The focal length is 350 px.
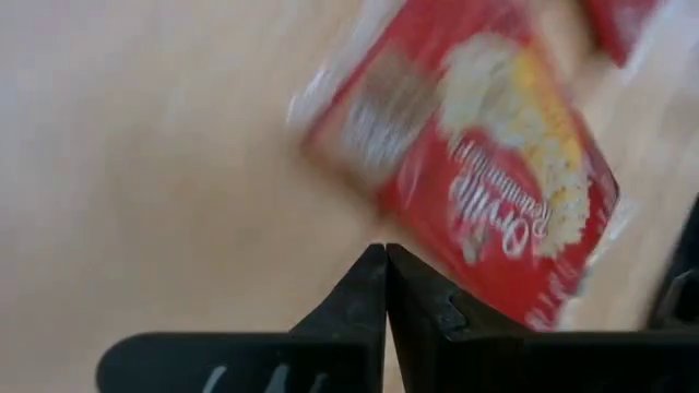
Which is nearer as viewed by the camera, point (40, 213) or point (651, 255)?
point (40, 213)

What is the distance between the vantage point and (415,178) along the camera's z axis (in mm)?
127

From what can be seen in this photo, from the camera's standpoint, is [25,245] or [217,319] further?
[217,319]

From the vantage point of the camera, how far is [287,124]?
0.12 m

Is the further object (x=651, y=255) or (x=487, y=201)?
(x=651, y=255)

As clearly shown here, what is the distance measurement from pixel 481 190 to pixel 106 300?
0.13m

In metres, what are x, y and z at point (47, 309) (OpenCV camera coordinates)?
(-0.077, 0.028, 0.088)

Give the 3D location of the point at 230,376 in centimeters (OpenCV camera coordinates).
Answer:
(-1.2, 1.8, 3.6)

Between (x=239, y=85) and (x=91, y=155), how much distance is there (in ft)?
0.14

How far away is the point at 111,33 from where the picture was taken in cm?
9.1

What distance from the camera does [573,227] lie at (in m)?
0.17

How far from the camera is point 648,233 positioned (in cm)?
24.9

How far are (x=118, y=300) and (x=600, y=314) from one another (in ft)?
0.85

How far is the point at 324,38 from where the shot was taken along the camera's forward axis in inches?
4.72

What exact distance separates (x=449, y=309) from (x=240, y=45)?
94 mm

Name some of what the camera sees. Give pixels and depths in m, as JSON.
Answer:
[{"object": "packet", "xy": [481, 185], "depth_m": 0.139}]

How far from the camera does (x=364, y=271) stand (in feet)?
0.27

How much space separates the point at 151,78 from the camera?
9.6 cm
